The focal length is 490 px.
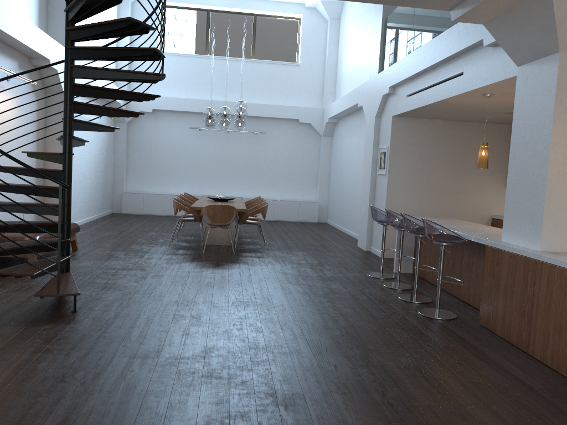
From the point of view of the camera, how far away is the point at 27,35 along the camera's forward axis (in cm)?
696

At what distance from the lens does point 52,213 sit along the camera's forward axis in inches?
208

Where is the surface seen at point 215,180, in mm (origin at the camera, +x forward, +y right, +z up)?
(14449, -1996, 953)

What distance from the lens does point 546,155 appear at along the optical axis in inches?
166

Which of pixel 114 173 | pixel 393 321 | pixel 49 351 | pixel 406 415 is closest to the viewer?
pixel 406 415

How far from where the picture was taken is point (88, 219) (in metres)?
11.5

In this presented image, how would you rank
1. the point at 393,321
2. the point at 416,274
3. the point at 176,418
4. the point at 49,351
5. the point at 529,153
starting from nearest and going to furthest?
the point at 176,418, the point at 49,351, the point at 529,153, the point at 393,321, the point at 416,274

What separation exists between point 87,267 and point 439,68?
17.9 feet

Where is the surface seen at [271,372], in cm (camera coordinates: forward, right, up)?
(347, -8, -113)

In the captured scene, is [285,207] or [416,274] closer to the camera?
[416,274]

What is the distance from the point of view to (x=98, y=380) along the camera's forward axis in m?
3.17

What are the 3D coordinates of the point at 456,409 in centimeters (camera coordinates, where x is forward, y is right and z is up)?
(306, 108, -123)

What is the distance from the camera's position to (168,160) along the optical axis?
14.3 m

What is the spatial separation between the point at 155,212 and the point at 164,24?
354 inches

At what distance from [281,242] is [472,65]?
5.34 meters

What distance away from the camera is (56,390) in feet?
9.85

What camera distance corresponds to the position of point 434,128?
28.5 ft

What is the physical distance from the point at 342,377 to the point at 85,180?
9335 millimetres

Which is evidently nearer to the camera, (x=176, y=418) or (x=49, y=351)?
(x=176, y=418)

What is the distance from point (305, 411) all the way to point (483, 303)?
271 centimetres

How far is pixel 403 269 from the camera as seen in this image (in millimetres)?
7444

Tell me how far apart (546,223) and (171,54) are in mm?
12109

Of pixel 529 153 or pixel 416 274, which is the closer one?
pixel 529 153
